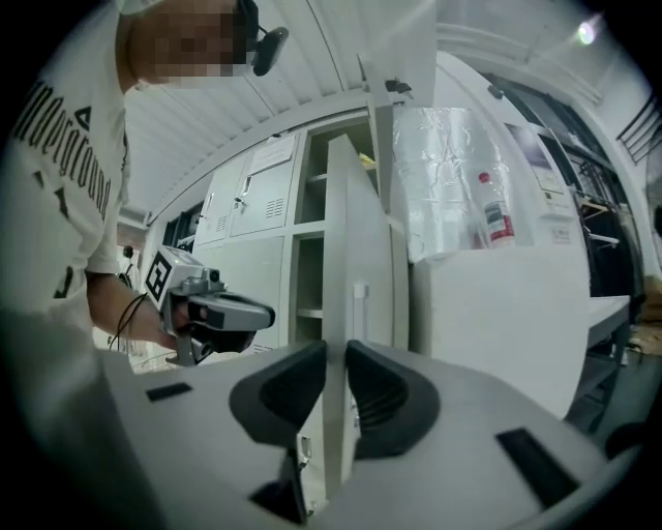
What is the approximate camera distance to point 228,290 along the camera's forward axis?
0.467 m

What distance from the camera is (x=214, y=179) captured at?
2.205ft

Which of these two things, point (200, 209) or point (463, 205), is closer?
point (463, 205)

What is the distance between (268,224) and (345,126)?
47.0 cm

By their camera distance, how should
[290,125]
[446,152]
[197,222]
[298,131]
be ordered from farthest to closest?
[290,125], [197,222], [298,131], [446,152]

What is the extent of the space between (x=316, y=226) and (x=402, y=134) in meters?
0.498

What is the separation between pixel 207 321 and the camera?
0.499ft

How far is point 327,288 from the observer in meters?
0.116

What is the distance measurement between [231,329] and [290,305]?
9.29 inches

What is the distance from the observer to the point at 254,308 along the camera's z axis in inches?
6.70

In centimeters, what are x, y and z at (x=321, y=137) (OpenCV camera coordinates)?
(-5.8, -50.9, 52.3)

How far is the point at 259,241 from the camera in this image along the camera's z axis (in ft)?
1.509

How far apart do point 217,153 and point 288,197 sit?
6.877 feet

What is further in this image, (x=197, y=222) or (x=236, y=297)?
(x=197, y=222)

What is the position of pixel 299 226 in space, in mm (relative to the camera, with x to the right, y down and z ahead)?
(-100, -105, 421)

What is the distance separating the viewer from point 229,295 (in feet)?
0.671

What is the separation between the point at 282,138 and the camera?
0.539m
